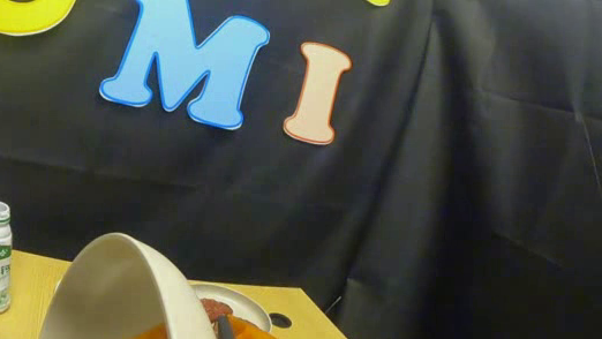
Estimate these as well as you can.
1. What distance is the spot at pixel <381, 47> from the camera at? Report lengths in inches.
About 41.7in.
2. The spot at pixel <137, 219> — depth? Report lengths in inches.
About 30.2in.
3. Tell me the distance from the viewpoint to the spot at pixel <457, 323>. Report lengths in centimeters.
Approximately 88.6cm.
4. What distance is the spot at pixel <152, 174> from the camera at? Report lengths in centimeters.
The camera is 76.4cm from the spot at pixel <152, 174>.
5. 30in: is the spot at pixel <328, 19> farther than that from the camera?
Yes
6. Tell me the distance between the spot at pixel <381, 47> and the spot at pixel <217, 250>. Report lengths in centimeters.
Looks like 80.1cm.
